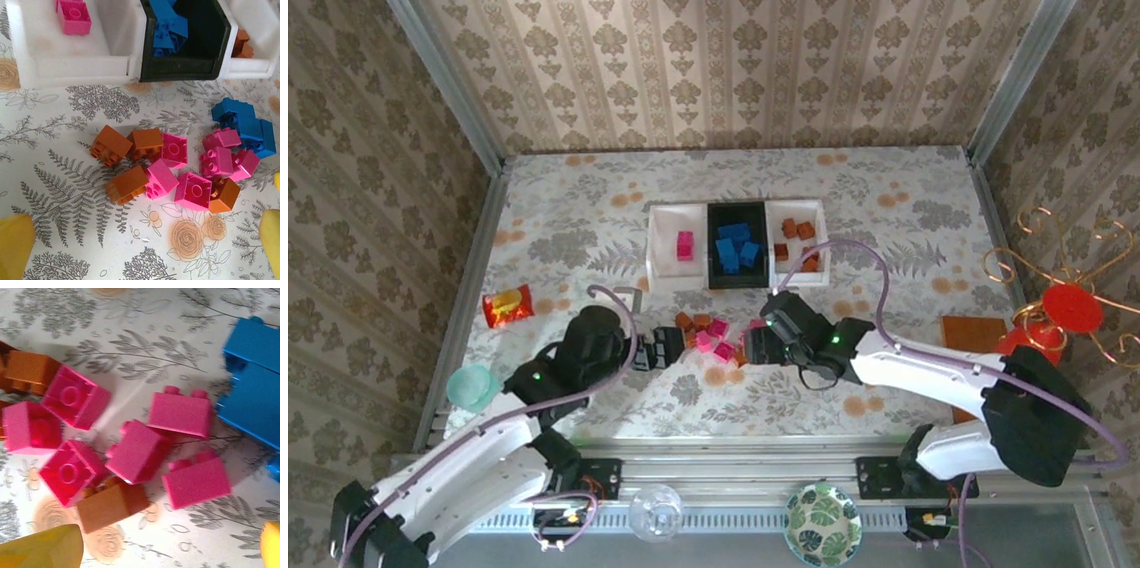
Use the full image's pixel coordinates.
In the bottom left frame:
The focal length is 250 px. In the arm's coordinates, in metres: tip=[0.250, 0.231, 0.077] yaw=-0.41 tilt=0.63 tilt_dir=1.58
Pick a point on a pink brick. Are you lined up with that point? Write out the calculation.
Pink brick: at (195, 480)
Going straight down, the gripper lands at: (200, 511)
Offset right in the image ≈ 0.004 m
Offset up in the image ≈ 0.020 m
Image right, in the arm's axes = (cos(yaw), sin(yaw)) = (cos(-0.41), sin(-0.41)) = (0.917, -0.399)
Image up, in the arm's axes = (-sin(yaw), cos(yaw)) = (0.399, 0.917)
Move = offset right · image right + offset up · image up = 0.004 · (0.917, -0.399) + 0.020 · (0.399, 0.917) = (0.012, 0.017) m
New position = tip + move = (0.250, 0.231) + (0.012, 0.017) = (0.262, 0.248) m
Length of the move = √(0.012² + 0.017²) = 0.021 m
Lined up (within 0.02 m)? 0.021 ≥ 0.02, so no
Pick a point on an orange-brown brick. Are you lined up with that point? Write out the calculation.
Orange-brown brick: at (110, 505)
Going straight down, the gripper lands at: (200, 511)
Offset right in the image ≈ -0.044 m
Offset up in the image ≈ 0.006 m
Image right, in the arm's axes = (cos(yaw), sin(yaw)) = (cos(-0.41), sin(-0.41)) = (0.917, -0.399)
Image up, in the arm's axes = (-sin(yaw), cos(yaw)) = (0.399, 0.917)
Move = offset right · image right + offset up · image up = -0.044 · (0.917, -0.399) + 0.006 · (0.399, 0.917) = (-0.038, 0.023) m
New position = tip + move = (0.250, 0.231) + (-0.038, 0.023) = (0.212, 0.254) m
Length of the move = √((-0.038)² + 0.023²) = 0.044 m
Lined up (within 0.02 m)? 0.044 ≥ 0.02, so no
